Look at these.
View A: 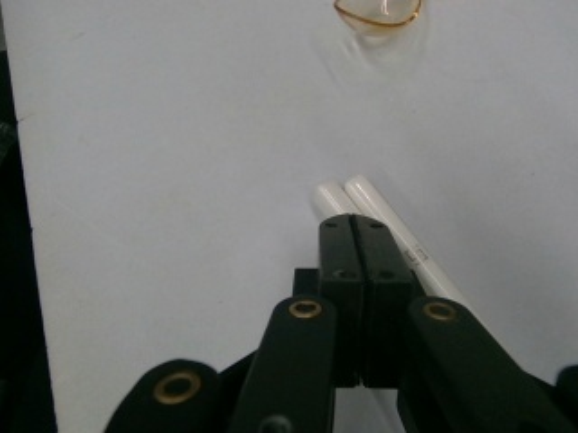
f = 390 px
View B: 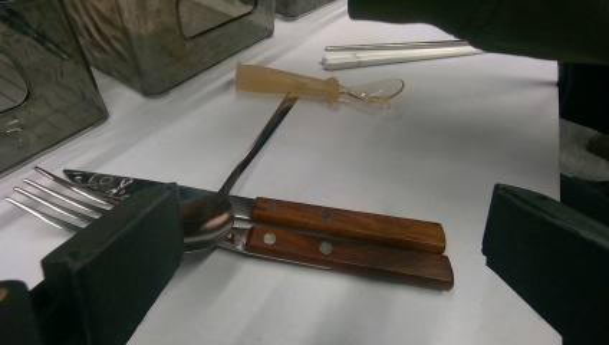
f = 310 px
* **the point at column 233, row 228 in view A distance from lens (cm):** 12.0
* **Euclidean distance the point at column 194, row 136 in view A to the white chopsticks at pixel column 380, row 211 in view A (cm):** 7.2
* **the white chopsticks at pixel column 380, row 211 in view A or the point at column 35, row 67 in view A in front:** white chopsticks at pixel column 380, row 211 in view A
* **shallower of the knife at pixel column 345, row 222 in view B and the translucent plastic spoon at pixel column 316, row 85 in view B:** knife
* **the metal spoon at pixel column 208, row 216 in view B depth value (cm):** 13.7
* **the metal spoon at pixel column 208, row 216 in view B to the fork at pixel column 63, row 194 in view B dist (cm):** 8.3
